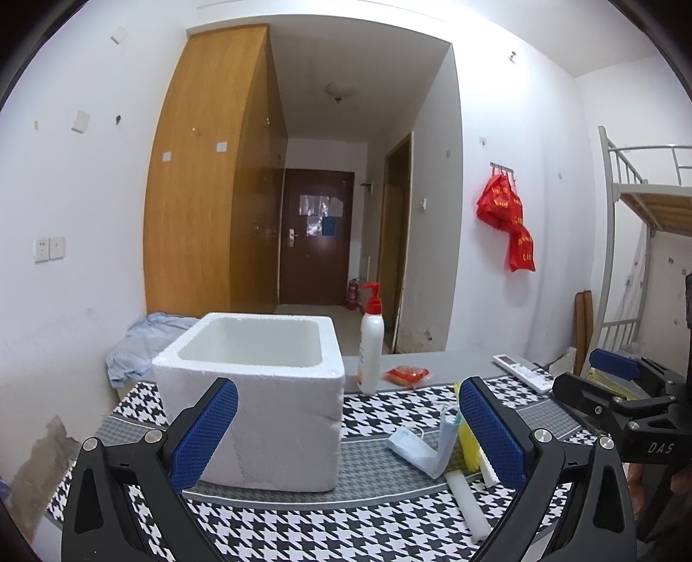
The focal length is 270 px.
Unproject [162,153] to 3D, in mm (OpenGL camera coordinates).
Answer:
(-1090, 868, -1103)

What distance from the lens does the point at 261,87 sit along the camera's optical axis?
53.03 inches

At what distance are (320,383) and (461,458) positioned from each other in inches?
9.86

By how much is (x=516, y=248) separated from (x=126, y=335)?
7.572 ft

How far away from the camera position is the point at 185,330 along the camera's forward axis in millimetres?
1227

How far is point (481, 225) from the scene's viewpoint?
1.387m

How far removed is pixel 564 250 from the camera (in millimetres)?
1540

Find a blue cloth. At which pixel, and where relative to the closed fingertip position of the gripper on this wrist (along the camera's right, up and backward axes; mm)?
(143, 342), offset (-1019, -171, -898)

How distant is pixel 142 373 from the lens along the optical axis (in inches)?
34.31

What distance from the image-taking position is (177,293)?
4.340 ft

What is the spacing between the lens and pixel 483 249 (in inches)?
56.03

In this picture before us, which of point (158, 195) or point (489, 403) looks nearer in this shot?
point (489, 403)

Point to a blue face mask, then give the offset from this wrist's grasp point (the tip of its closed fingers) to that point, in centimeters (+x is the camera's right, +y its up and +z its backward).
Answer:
(420, 445), offset (9.6, -15.9, -17.8)

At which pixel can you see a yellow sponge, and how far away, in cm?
(467,445), 26.3 cm

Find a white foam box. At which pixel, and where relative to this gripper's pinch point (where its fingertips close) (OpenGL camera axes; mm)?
(255, 398), offset (-77, -47, -74)

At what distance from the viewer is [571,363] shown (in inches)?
62.63

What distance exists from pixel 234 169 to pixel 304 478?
1.451 m

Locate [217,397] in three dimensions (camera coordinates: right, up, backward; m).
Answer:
(-0.051, -0.038, -0.091)

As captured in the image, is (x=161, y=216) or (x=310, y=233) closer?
(x=161, y=216)

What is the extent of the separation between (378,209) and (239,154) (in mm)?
2086

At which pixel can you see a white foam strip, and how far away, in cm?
(467, 502), 21.4 cm

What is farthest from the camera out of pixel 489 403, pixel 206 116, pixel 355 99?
pixel 355 99
